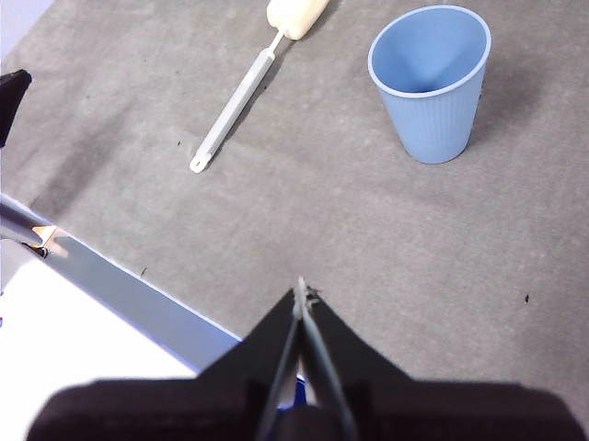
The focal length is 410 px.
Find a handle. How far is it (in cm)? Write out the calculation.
Pixel: (262, 63)
Edge pixels: (193, 171), (271, 49)
Apparent size = sqrt((271 - 193)^2 + (171 - 49)^2) = 145 px
Physical size ≈ 17.0 cm
Depth = focal length * physical size / apparent size = 410 * 17.0 / 145 = 48.1 cm
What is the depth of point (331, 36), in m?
0.482
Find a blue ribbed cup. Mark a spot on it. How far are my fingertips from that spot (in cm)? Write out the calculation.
Where the fingertips would meet: pixel (301, 299), depth ≈ 13.4 cm
Blue ribbed cup: pixel (428, 57), depth ≈ 34.4 cm
Forward = object depth - fingertip depth = 34.4 - 13.4 = 21.0 cm
Right of the fingertips ≈ 10.4 cm
Down from the fingertips ≈ -16.0 cm
Total distance = sqrt(forward^2 + right^2 + down^2) = sqrt(21.0^2 + 10.4^2 + (-16.0)^2) = 28.4 cm
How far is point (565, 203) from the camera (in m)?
0.321
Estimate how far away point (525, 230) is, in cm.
32.2
